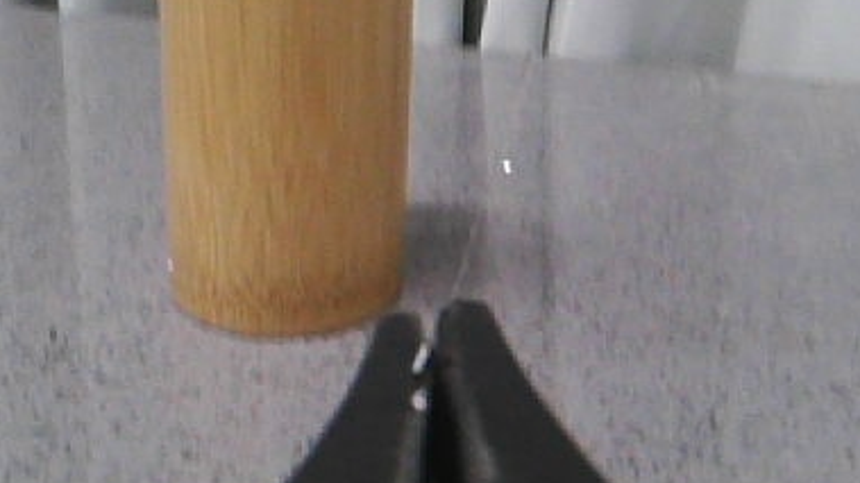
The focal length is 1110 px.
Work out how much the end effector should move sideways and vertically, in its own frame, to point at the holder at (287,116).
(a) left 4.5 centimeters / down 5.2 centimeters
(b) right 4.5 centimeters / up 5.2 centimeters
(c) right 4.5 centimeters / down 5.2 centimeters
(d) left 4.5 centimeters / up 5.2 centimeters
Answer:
a
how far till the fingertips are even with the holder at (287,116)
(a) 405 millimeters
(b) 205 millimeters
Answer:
b
